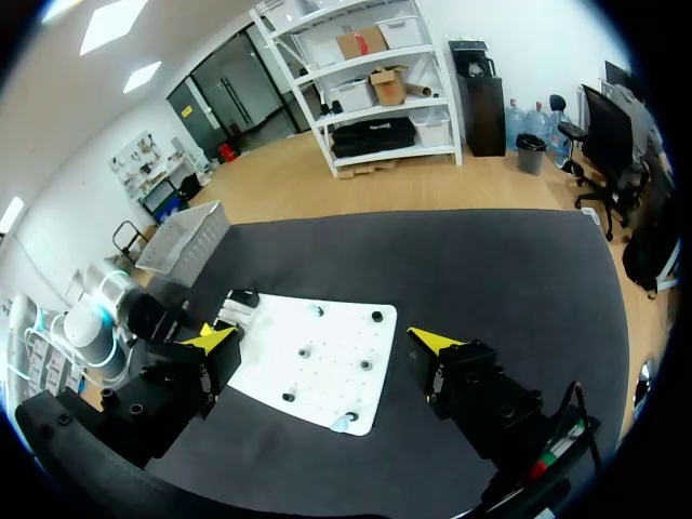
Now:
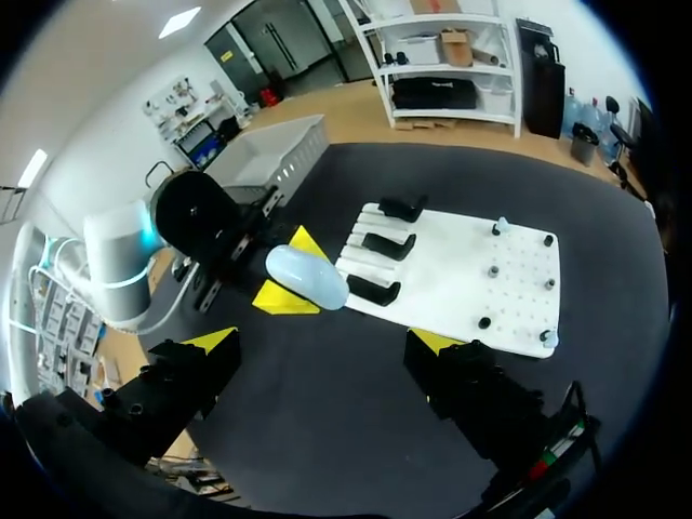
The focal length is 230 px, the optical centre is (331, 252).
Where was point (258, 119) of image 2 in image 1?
[218, 175]
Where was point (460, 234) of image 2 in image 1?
[288, 316]
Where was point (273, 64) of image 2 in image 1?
[231, 118]
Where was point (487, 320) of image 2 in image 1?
[289, 395]
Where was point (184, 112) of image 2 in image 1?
[148, 170]
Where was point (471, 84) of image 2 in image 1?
[408, 121]
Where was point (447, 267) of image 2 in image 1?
[270, 348]
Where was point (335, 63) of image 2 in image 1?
[286, 114]
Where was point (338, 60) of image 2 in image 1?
[289, 111]
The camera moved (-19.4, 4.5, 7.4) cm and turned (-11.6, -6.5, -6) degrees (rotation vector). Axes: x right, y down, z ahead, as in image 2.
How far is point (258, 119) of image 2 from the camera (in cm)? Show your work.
In image 1: (218, 175)
Lens distortion: too large to triangulate
Depth by eye ≈ 350.4 cm
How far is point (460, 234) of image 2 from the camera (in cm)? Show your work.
In image 1: (288, 316)
Lens distortion: too large to triangulate
Depth by eye ≈ 25.7 cm
